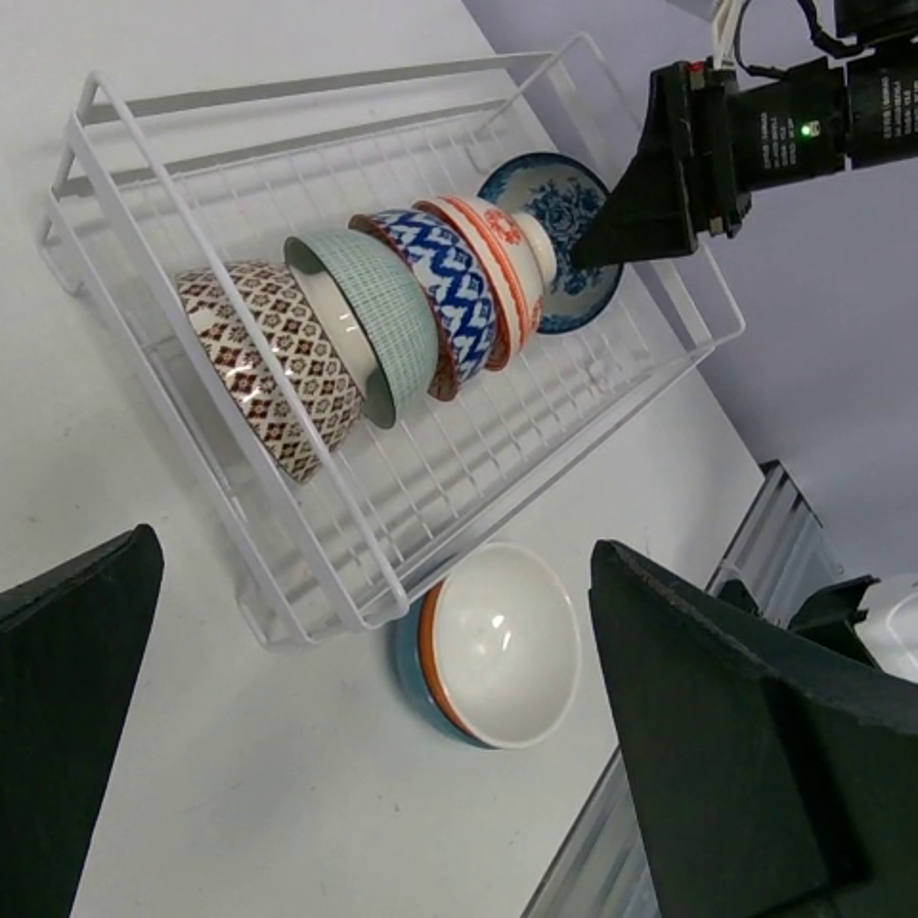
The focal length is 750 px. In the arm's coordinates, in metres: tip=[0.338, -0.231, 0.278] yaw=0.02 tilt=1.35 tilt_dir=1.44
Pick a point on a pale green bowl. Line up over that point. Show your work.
Pale green bowl: at (381, 291)
Going straight down, the gripper lands at: (75, 690)
Error right in the picture ≈ 0.075 m
Error up in the picture ≈ 0.174 m
Picture right, in the arm's axes = (cos(yaw), sin(yaw)) = (cos(0.02), sin(0.02)) = (1.000, 0.020)
Picture up, in the arm's axes = (-sin(yaw), cos(yaw)) = (-0.020, 1.000)
Move = error right · picture right + error up · picture up = 0.075 · (1.000, 0.020) + 0.174 · (-0.020, 1.000) = (0.072, 0.175) m
Target = tip + move = (0.338, -0.231) + (0.072, 0.175) = (0.410, -0.056) m
Length of the move = √(0.072² + 0.175²) = 0.189 m
Lined up to begin with (within 0.02 m)? 0.189 ≥ 0.02, so no
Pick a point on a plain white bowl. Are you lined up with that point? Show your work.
Plain white bowl: at (502, 632)
Going straight down, the gripper lands at: (75, 690)
Error right in the picture ≈ 0.251 m
Error up in the picture ≈ 0.057 m
Picture right, in the arm's axes = (cos(yaw), sin(yaw)) = (cos(0.02), sin(0.02)) = (1.000, 0.020)
Picture up, in the arm's axes = (-sin(yaw), cos(yaw)) = (-0.020, 1.000)
Move = error right · picture right + error up · picture up = 0.251 · (1.000, 0.020) + 0.057 · (-0.020, 1.000) = (0.250, 0.062) m
Target = tip + move = (0.338, -0.231) + (0.250, 0.062) = (0.588, -0.169) m
Length of the move = √(0.250² + 0.062²) = 0.258 m
Lined up (within 0.02 m)? 0.258 ≥ 0.02, so no
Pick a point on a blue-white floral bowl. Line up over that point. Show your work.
Blue-white floral bowl: at (547, 186)
Going straight down, the gripper lands at: (75, 690)
Error right in the picture ≈ 0.198 m
Error up in the picture ≈ 0.311 m
Picture right, in the arm's axes = (cos(yaw), sin(yaw)) = (cos(0.02), sin(0.02)) = (1.000, 0.020)
Picture up, in the arm's axes = (-sin(yaw), cos(yaw)) = (-0.020, 1.000)
Move = error right · picture right + error up · picture up = 0.198 · (1.000, 0.020) + 0.311 · (-0.020, 1.000) = (0.192, 0.315) m
Target = tip + move = (0.338, -0.231) + (0.192, 0.315) = (0.530, 0.084) m
Length of the move = √(0.192² + 0.315²) = 0.369 m
Lined up to begin with (within 0.02 m)? 0.369 ≥ 0.02, so no
